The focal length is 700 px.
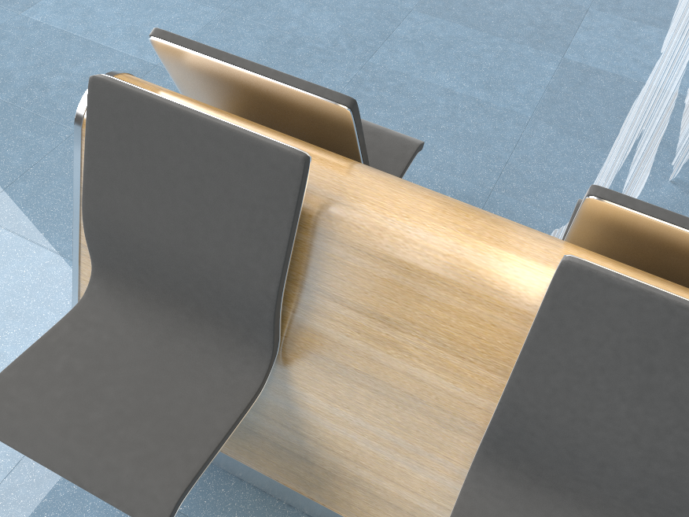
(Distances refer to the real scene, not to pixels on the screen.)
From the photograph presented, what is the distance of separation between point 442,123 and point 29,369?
71.4 inches

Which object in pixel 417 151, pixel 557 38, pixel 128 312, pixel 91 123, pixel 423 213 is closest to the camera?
pixel 423 213

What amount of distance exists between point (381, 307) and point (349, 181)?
258 mm

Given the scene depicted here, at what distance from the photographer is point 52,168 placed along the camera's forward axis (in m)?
2.47

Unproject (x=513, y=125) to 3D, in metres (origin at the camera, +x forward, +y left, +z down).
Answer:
(2.77, -0.68, -0.53)

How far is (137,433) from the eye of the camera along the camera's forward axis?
1419 millimetres

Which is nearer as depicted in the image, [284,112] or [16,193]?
[284,112]

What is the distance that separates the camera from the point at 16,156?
250 cm

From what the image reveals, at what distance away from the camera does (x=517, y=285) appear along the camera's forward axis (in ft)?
4.14

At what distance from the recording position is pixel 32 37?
117 inches

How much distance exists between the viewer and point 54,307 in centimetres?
209

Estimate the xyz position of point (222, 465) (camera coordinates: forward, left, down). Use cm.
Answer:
(179, 31, 53)

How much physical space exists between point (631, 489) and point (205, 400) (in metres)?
0.85

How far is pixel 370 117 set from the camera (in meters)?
2.75

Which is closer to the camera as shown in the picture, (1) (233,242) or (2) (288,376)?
(1) (233,242)

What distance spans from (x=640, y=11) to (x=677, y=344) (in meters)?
2.82

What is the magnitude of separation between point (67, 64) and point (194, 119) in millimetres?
1850

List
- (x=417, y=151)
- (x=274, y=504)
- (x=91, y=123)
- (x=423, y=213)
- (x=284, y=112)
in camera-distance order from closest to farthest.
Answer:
(x=423, y=213), (x=91, y=123), (x=284, y=112), (x=274, y=504), (x=417, y=151)

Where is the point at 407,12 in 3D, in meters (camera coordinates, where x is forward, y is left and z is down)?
(3.27, -0.29, -1.16)

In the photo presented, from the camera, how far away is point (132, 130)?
4.54 feet

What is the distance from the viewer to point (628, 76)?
3038 mm

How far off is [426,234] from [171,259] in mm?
548

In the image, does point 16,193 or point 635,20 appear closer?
point 16,193
